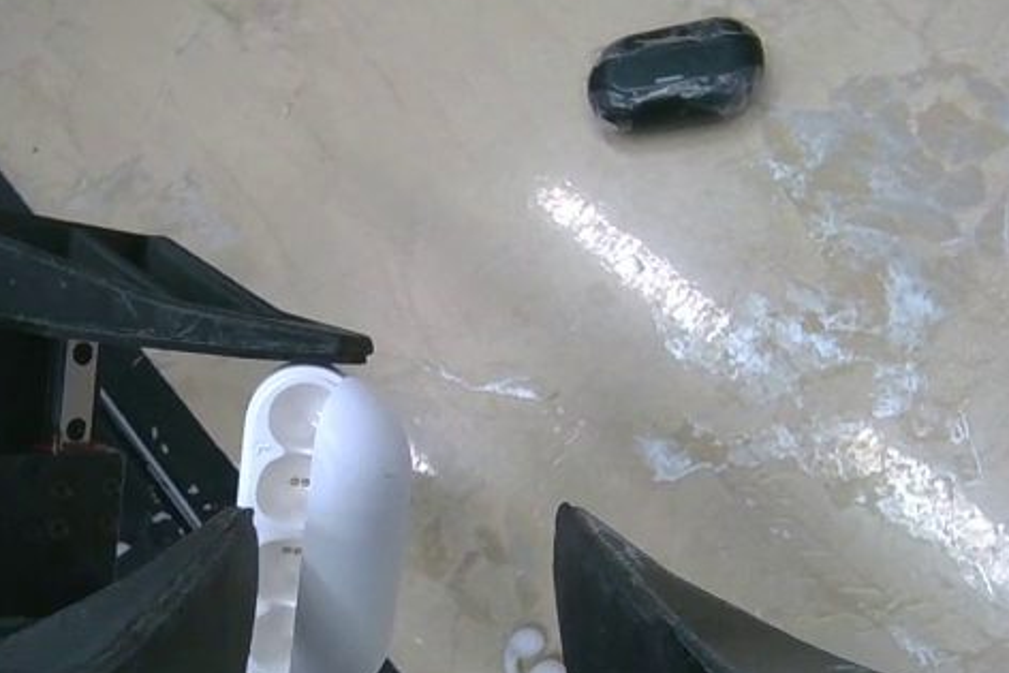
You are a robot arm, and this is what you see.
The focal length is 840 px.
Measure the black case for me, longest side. roughly 0.065 m
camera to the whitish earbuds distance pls roughly 0.320 m
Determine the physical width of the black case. roughly 0.038 m
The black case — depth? roughly 0.320 m
